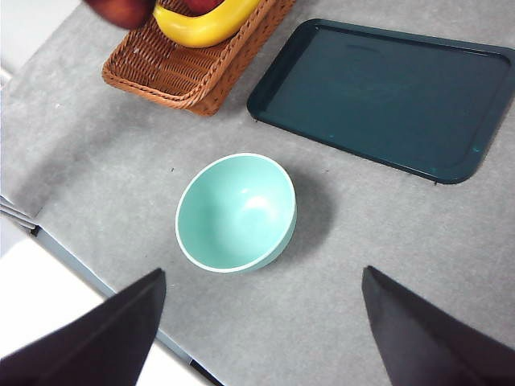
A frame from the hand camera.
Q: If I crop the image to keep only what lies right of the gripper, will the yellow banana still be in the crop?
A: no
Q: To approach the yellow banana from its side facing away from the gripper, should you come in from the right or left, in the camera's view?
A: left
